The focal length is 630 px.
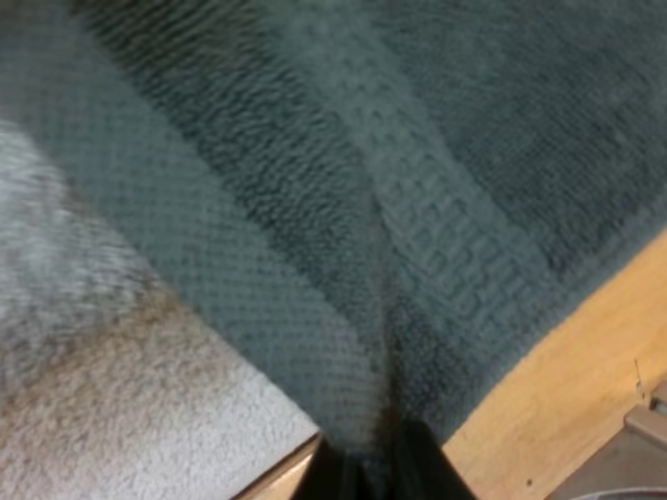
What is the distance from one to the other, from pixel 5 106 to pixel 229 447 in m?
0.119

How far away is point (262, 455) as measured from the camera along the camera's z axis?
0.191 m

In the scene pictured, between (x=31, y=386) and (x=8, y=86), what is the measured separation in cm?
8.0

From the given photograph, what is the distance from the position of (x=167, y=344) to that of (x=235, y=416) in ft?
0.221

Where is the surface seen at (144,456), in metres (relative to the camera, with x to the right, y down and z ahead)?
(-0.054, 0.052, 0.170)

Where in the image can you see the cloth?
(344, 261)

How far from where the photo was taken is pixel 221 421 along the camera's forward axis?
0.590ft

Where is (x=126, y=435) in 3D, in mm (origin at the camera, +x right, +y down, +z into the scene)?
(-57, 45, 165)

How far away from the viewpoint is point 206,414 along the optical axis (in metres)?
0.177

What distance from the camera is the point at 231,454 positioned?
0.186 metres

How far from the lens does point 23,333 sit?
14.3 cm

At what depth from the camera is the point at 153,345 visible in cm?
11.9

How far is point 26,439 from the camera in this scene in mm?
152

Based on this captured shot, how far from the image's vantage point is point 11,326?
141 mm
